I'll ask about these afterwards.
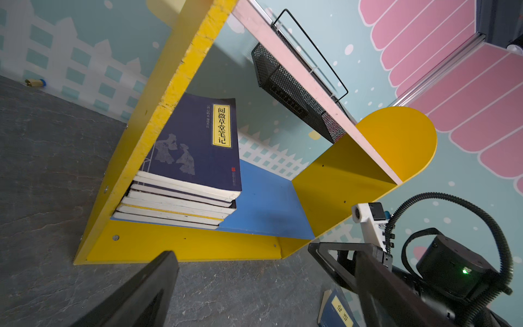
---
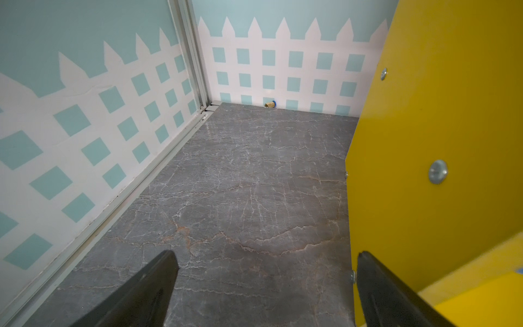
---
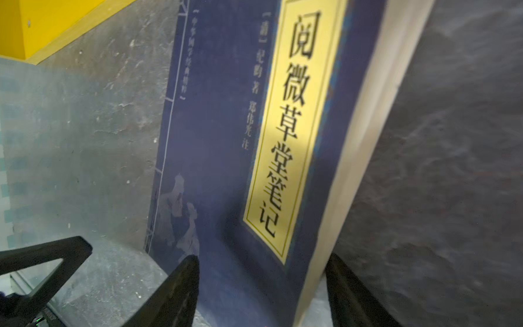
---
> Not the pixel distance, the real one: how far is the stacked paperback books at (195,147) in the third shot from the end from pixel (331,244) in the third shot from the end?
0.248m
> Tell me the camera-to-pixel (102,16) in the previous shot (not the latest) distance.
0.255m
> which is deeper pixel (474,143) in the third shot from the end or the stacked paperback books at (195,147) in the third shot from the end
pixel (474,143) in the third shot from the end
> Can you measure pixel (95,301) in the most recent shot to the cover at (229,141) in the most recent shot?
0.290m
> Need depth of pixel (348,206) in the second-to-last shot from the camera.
0.235m
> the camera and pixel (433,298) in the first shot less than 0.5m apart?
yes
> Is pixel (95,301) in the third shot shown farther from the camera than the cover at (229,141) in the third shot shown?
yes
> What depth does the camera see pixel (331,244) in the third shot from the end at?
0.280m
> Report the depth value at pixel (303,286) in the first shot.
0.591m
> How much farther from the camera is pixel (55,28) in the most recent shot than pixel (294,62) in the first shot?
0.051m
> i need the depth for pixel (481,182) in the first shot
0.587m
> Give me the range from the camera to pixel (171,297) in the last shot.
0.070m
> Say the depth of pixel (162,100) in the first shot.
0.148m
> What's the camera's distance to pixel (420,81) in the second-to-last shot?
0.113m
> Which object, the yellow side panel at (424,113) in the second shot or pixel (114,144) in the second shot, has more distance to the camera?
pixel (114,144) in the second shot
